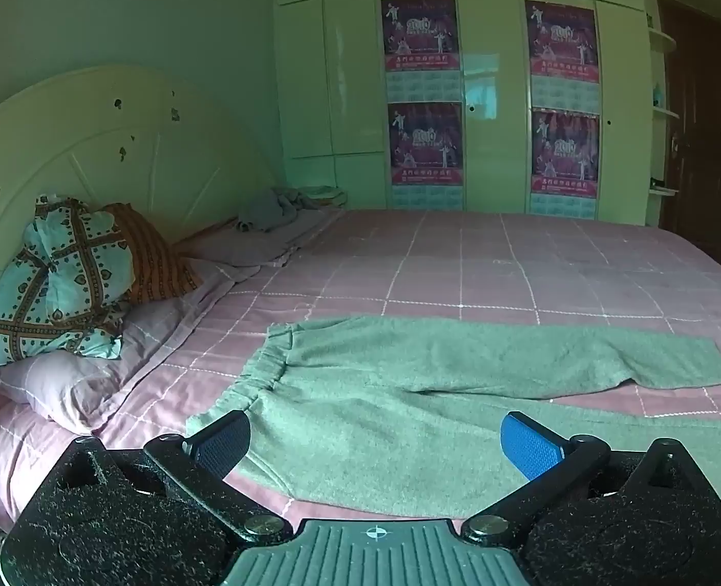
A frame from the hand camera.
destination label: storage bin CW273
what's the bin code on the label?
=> CW273
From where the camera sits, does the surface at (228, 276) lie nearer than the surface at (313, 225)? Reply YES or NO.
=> YES
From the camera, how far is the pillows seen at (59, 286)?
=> ~68.3 centimetres
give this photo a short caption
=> pants spread out on a bed, waiting for the gripper.
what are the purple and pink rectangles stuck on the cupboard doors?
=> they look like printed posters or calendars.
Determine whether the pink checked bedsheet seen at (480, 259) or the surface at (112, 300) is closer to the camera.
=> the surface at (112, 300)
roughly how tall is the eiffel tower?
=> about 330 metres
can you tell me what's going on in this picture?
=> a gripper with two blue-padded jaws is in front of a bed in a bedroom, with a pair of pants laid out flat on it and cupboards behind.
